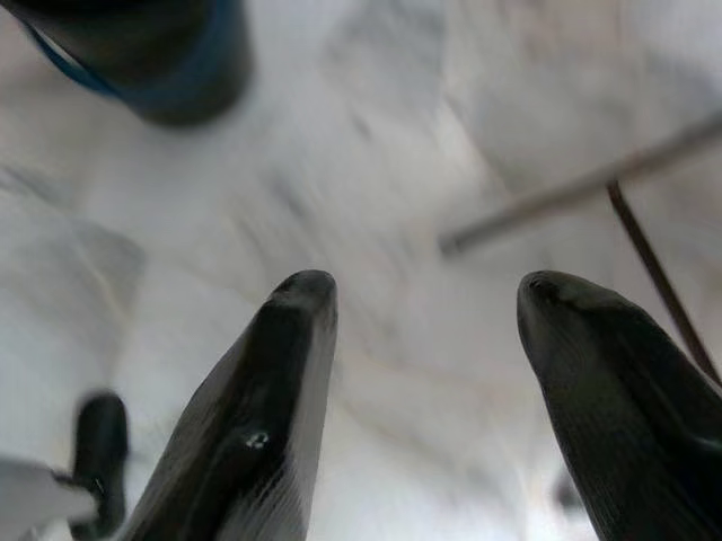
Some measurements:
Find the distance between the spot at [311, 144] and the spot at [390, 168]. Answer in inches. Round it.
A string stretched from the spot at [311, 144] to the spot at [390, 168] would measure 5 in.
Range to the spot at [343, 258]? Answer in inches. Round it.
The depth of the spot at [343, 258] is 28 in.
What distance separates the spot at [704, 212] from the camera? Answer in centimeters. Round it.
Along the camera's viewing axis, the spot at [704, 212] is 83 cm out.
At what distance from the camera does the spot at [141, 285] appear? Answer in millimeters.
In camera coordinates, the spot at [141, 285] has a depth of 689 mm.
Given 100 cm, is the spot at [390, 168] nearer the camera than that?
Yep
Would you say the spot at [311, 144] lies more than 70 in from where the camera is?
Nope
